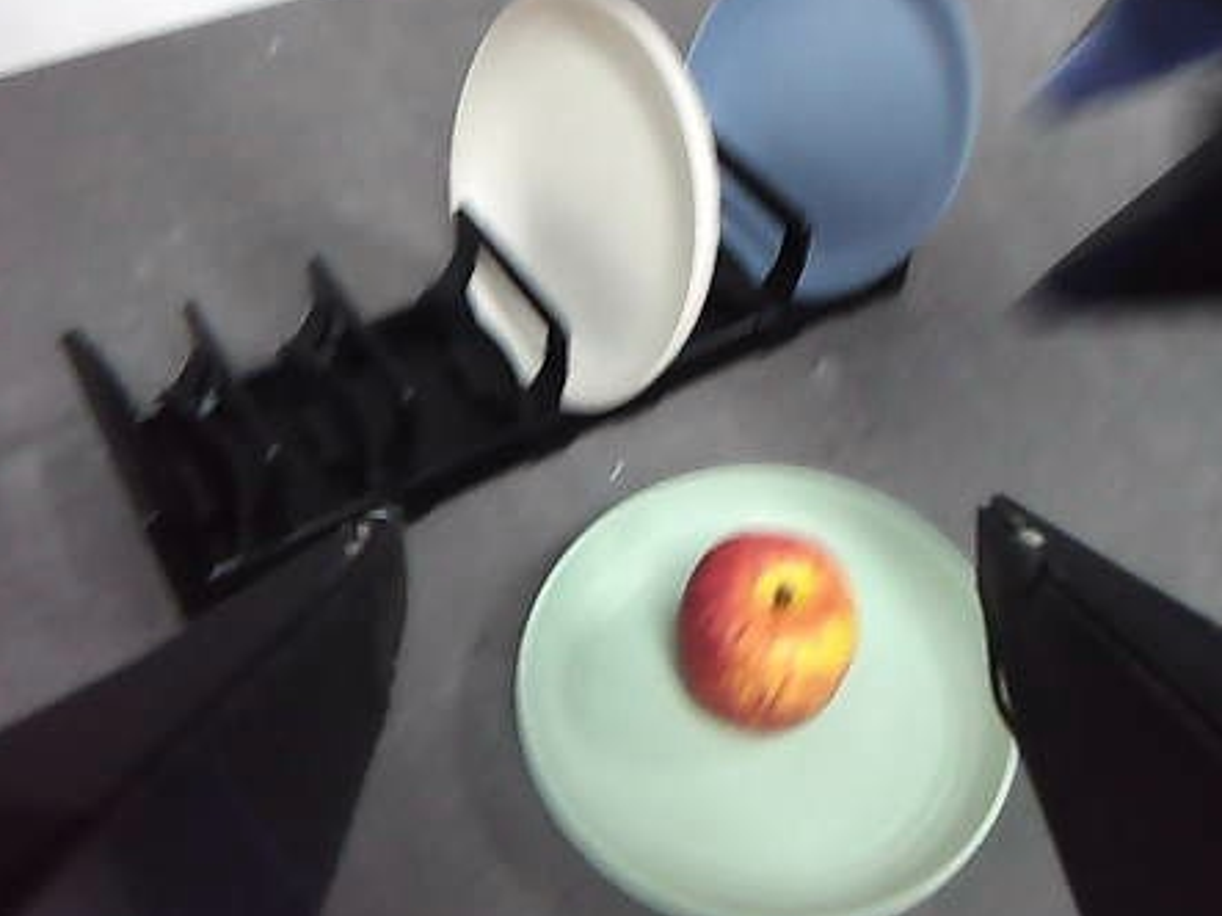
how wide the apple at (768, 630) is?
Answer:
Roughly 2.8 in.
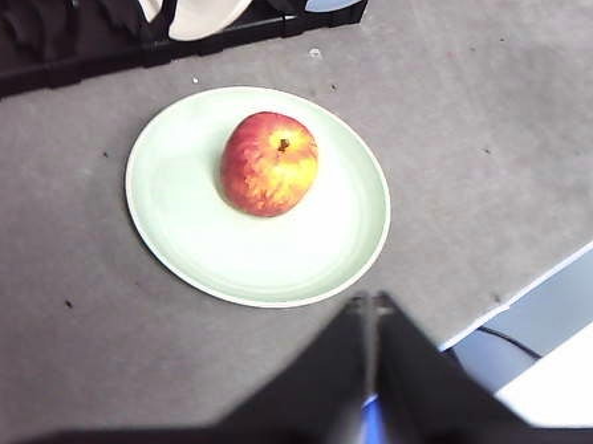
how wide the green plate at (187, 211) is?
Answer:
Roughly 7.9 in.
